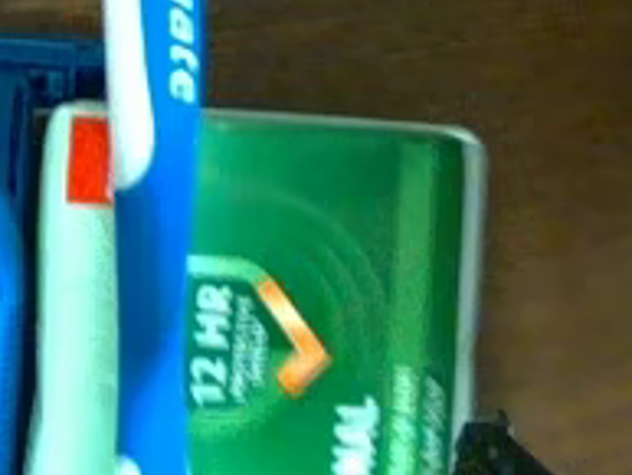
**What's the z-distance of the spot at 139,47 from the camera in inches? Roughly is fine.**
Roughly 5 in.

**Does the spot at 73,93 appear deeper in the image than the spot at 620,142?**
No.

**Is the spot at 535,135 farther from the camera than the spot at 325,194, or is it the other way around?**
The spot at 535,135.

